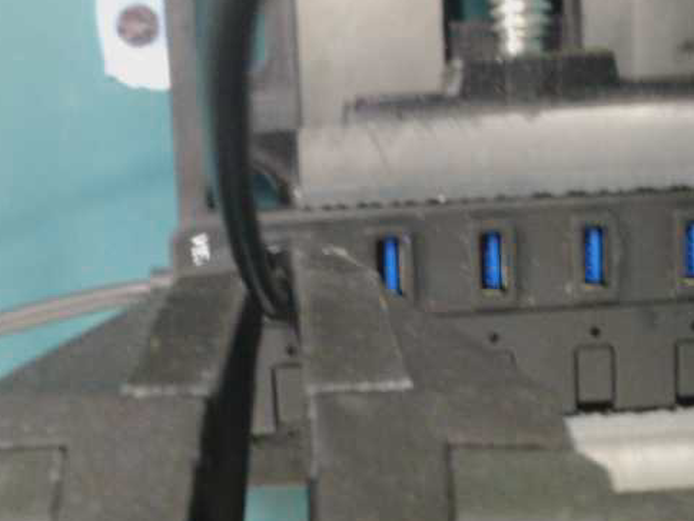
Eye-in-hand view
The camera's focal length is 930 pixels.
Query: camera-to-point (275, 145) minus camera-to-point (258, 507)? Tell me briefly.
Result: Looks like -2.1 inches.
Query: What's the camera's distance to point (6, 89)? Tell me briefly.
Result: 8.4 inches or so.
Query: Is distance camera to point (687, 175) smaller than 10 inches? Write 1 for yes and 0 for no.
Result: 1
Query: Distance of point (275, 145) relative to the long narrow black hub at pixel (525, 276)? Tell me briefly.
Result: roughly 2.2 inches
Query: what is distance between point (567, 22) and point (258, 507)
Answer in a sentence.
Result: The distance is about 5.5 inches.
